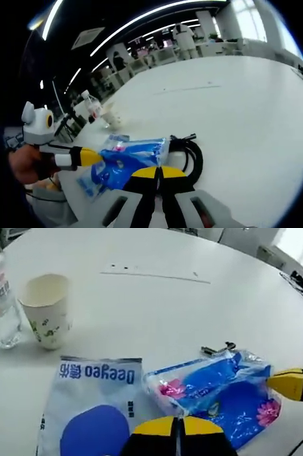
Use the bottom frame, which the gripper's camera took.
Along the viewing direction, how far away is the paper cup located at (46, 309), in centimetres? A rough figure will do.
15 cm.
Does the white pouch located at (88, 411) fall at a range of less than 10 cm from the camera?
No.
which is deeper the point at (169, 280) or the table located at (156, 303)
The point at (169, 280).
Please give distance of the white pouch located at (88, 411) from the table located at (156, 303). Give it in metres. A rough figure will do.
0.23 m.
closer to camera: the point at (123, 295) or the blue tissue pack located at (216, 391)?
The blue tissue pack located at (216, 391).
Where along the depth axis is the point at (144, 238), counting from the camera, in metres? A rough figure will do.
0.59 m.
